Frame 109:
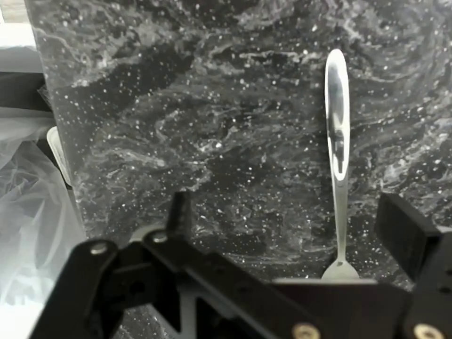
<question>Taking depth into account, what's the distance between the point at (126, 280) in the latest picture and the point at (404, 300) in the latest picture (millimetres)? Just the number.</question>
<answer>80</answer>
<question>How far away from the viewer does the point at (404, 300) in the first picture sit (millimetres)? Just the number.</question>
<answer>88</answer>
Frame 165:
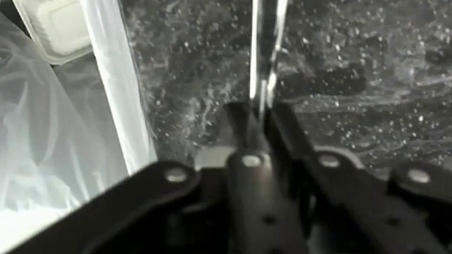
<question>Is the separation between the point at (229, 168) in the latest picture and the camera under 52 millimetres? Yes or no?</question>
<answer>No.</answer>
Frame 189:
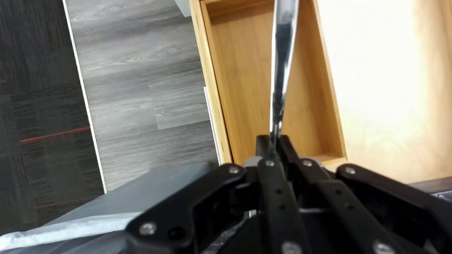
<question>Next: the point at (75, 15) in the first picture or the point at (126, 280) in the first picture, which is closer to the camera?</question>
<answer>point at (126, 280) in the first picture</answer>
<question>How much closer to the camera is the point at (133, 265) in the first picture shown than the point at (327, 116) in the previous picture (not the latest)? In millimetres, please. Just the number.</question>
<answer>198</answer>
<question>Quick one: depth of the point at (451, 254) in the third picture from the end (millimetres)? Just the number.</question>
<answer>102</answer>
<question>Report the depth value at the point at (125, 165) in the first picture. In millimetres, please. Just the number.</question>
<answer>213</answer>
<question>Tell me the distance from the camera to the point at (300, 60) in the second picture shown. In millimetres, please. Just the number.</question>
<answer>292</answer>
